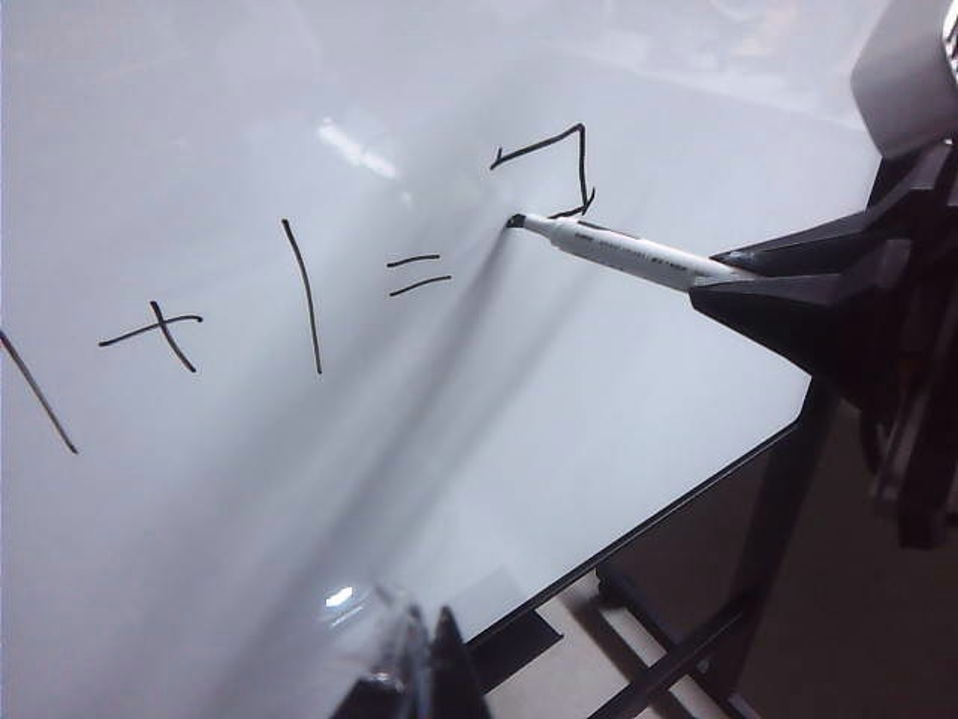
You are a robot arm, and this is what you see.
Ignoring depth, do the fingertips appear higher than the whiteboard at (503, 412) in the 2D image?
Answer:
no
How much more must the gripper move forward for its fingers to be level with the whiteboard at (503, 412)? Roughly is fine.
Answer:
0.25 m
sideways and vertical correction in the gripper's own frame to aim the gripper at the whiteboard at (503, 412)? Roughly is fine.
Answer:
right: 0.01 m, then down: 0.13 m
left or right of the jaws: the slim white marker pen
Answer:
right
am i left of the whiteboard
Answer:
yes
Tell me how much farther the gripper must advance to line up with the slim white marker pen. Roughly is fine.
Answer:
0.19 m
